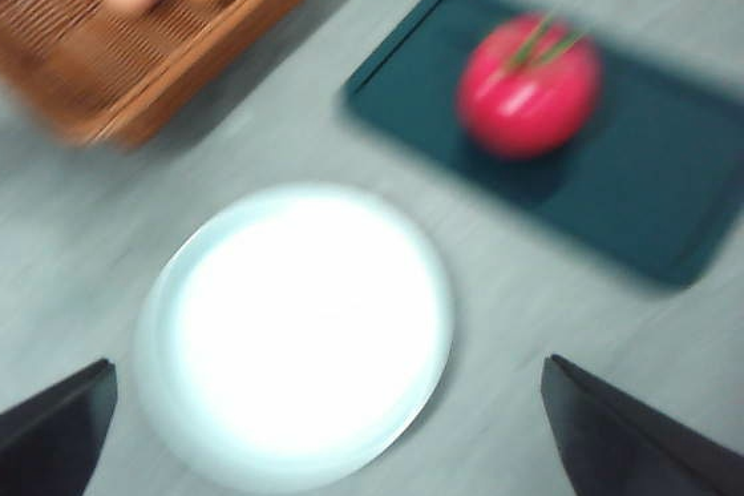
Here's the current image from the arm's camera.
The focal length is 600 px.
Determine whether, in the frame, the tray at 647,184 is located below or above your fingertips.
above
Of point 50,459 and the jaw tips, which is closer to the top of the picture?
the jaw tips
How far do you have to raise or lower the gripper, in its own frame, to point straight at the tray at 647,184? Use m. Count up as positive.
-0.04
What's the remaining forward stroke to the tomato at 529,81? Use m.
0.26
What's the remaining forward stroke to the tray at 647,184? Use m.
0.26
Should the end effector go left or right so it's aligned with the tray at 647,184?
right
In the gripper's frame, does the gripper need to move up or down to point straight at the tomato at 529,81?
up
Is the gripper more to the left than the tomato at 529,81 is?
yes
